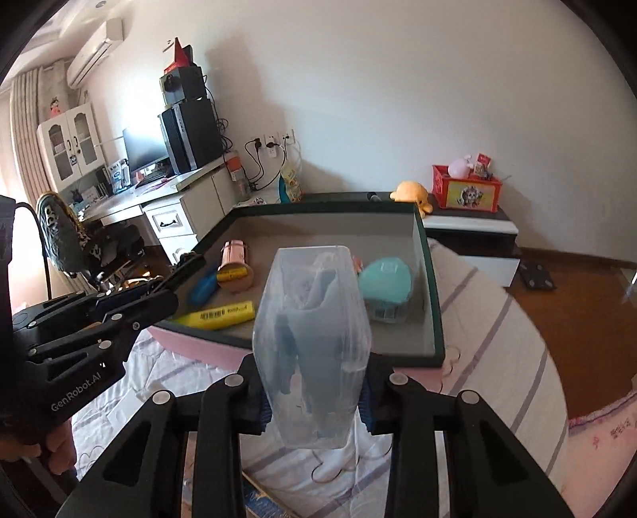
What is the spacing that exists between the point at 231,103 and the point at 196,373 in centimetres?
140.9

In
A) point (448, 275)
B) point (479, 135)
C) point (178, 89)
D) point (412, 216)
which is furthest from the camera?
point (479, 135)

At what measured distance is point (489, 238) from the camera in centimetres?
89.5

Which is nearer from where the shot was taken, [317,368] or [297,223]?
[317,368]

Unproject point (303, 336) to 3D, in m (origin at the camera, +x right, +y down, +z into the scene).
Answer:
(-0.003, 0.019, 0.073)

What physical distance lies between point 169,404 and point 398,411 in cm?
7.4

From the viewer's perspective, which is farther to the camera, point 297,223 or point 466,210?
point 466,210

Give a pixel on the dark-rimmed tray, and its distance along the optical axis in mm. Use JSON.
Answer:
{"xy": [432, 303], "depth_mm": 173}

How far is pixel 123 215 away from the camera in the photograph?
104.2cm

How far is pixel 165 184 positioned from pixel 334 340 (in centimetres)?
126.4

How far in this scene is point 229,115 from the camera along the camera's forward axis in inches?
44.52

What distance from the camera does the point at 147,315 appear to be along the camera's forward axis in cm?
12.5

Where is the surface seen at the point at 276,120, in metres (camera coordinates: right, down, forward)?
(-0.199, -0.813, 1.120)

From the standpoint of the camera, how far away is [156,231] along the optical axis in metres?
1.07

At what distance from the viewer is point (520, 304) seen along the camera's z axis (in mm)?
959

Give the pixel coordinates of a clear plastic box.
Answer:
(315,347)

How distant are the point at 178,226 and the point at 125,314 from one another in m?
1.08

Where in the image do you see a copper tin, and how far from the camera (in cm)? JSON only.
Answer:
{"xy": [236, 262], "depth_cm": 27.2}

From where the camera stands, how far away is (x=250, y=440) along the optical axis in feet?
0.51

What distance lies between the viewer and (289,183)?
118.6 cm
